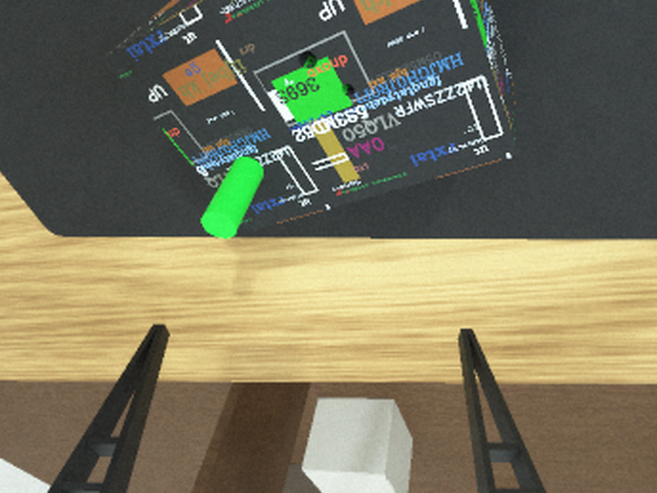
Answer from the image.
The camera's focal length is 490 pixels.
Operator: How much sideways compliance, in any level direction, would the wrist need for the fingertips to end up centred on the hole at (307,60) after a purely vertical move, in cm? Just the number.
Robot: 4
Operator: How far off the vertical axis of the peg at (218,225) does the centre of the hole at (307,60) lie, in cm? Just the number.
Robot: 6
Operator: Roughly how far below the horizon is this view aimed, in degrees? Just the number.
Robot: 42
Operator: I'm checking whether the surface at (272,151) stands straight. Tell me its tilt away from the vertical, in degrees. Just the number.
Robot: 90
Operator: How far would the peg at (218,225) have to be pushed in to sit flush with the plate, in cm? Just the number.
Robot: 3
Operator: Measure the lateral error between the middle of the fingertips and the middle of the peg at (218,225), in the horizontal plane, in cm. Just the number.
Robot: 5
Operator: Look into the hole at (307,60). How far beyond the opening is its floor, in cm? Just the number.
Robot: 1
